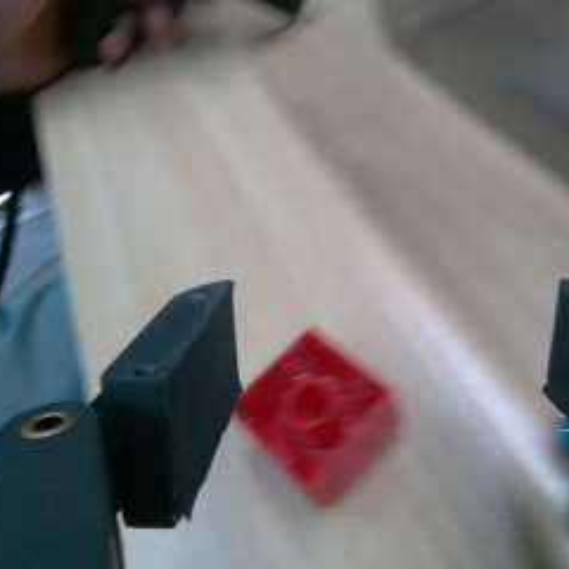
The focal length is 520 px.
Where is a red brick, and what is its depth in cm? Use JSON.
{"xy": [318, 411], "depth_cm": 13.6}
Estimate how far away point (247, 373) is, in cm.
16.4
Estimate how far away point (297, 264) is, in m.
0.186
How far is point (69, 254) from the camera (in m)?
0.218
